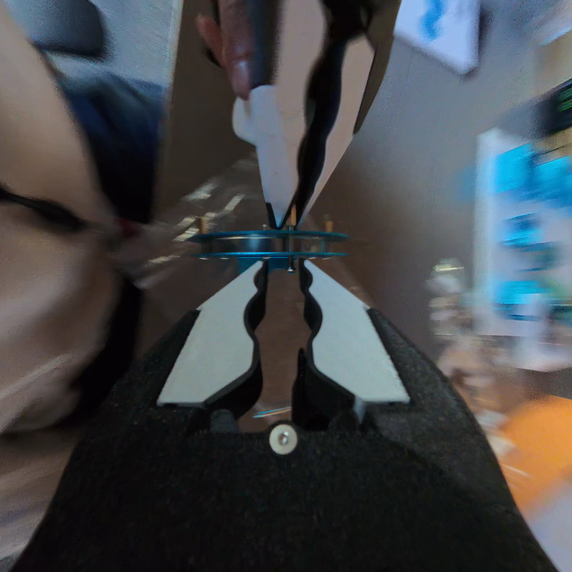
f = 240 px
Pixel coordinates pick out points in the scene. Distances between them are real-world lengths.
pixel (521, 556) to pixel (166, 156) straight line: 0.284 meters
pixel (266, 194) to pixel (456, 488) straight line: 0.130 meters
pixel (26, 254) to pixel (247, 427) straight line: 0.235 meters
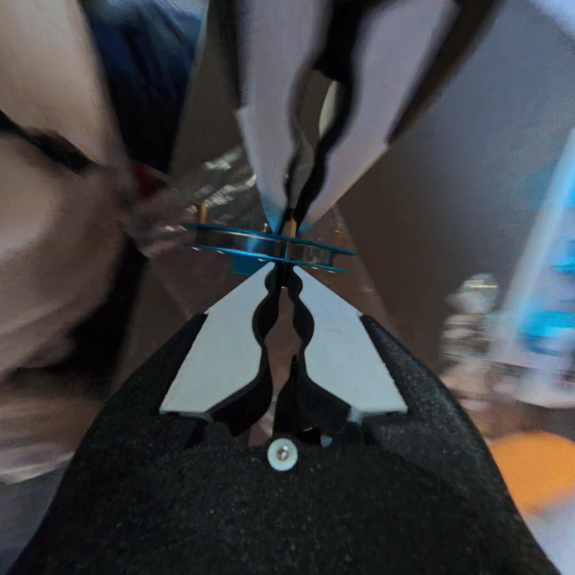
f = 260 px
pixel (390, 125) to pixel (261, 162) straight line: 0.054 meters
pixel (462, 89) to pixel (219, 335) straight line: 0.359 meters
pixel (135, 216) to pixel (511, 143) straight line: 0.413 meters
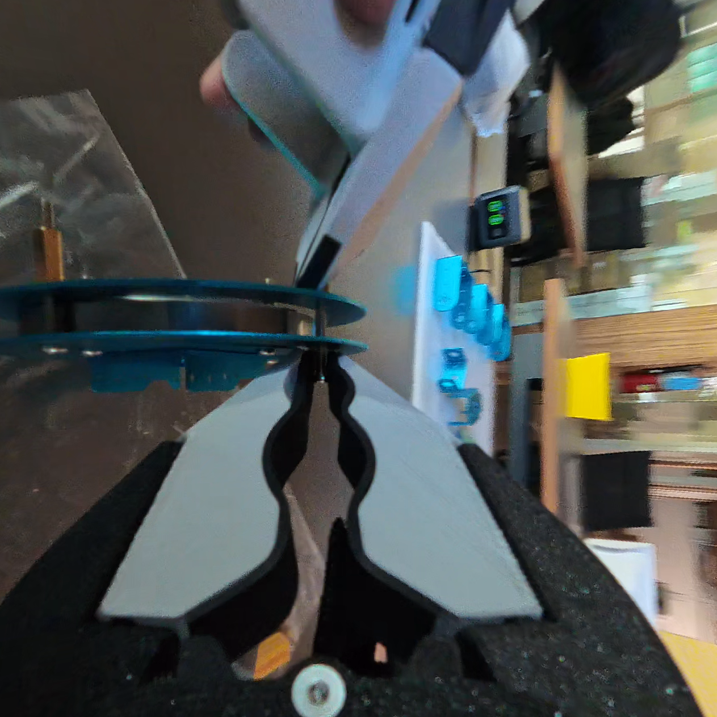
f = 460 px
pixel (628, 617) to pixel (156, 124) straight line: 0.257 meters
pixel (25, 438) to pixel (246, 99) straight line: 0.139 meters
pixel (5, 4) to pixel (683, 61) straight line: 5.603 meters
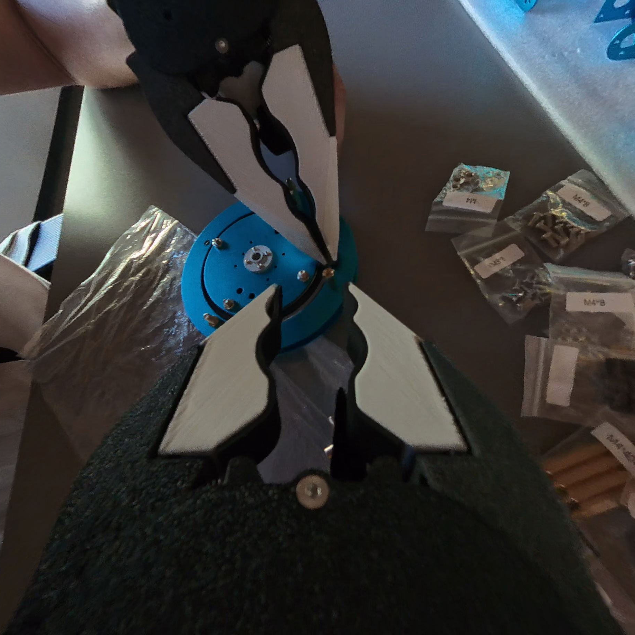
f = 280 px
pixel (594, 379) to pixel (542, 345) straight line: 0.028 meters
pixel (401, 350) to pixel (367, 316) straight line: 0.021 meters
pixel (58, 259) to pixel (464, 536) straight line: 0.371 meters
